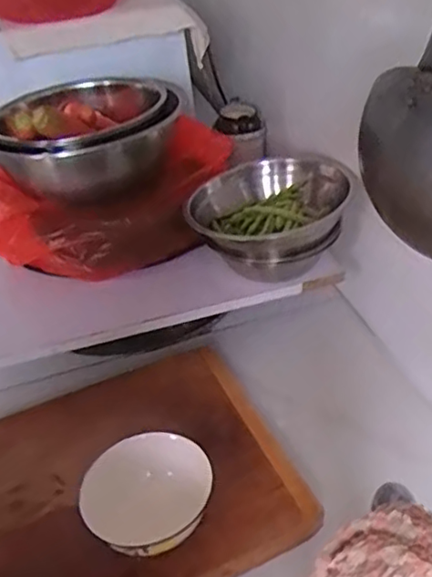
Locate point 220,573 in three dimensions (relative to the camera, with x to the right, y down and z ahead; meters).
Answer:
(0.004, 0.283, 0.604)

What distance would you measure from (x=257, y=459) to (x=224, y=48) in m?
1.175

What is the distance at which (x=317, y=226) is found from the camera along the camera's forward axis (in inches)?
30.08

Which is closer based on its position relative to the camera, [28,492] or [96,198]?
[28,492]

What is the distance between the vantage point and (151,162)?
2.898 feet

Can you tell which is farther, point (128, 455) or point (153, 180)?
point (153, 180)

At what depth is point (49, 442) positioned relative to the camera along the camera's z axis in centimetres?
74.2

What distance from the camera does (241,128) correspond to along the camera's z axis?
3.570 ft

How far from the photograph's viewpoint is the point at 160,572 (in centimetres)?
59.5

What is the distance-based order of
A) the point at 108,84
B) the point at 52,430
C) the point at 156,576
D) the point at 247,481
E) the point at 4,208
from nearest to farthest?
the point at 156,576 < the point at 247,481 < the point at 52,430 < the point at 4,208 < the point at 108,84

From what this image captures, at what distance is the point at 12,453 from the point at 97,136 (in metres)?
0.407

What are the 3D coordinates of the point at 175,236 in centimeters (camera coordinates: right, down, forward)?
(-5.9, -7.6, 89.6)

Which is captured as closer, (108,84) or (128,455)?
(128,455)

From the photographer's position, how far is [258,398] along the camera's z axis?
924 mm

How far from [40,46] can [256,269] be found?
1.661 feet

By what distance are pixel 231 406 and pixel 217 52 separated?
106.3 centimetres

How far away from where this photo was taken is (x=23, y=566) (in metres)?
0.619

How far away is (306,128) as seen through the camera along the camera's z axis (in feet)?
3.666

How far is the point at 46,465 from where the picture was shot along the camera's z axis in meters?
0.716

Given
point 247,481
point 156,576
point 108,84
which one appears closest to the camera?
point 156,576

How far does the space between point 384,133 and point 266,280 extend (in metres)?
0.352

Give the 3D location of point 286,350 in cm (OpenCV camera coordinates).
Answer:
(11.0, 9.6, 93.2)

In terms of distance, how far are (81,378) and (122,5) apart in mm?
630
